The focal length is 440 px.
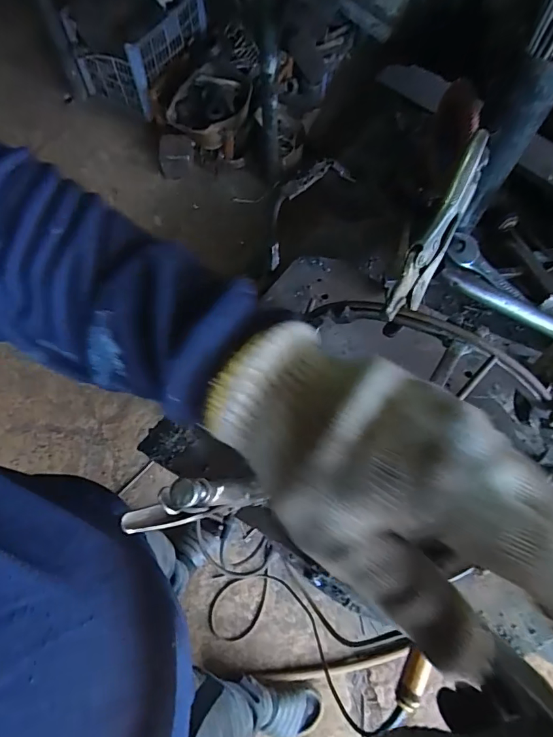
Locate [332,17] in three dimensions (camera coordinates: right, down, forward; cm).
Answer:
(20.0, -125.5, 158.9)

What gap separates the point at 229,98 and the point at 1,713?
167.8cm

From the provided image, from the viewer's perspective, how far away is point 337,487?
164 millimetres

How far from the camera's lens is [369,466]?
16.0 cm

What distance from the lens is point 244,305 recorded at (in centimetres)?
19.8

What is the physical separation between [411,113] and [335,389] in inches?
23.09

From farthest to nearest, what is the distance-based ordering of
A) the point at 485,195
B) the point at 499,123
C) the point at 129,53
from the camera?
the point at 129,53 > the point at 485,195 > the point at 499,123

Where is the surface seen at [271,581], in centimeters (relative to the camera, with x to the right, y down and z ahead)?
(-1.2, 53.4, 111.5)

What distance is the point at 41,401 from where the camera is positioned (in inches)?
49.54

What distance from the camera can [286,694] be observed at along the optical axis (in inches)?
39.63

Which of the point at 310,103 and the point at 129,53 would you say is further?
the point at 310,103

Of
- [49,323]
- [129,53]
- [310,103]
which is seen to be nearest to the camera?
[49,323]

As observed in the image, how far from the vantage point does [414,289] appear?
0.340m

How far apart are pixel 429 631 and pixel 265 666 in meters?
1.087

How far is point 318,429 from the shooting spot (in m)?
0.169

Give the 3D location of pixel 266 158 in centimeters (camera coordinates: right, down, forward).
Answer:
(-3.4, -71.2, 150.5)

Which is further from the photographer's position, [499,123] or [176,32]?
[176,32]

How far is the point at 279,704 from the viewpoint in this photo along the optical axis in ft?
3.243

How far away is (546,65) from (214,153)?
4.634 ft

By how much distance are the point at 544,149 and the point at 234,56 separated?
5.047 ft

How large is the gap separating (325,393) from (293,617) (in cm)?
109.5

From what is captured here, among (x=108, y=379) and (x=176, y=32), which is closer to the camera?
(x=108, y=379)

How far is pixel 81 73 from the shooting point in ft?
5.311
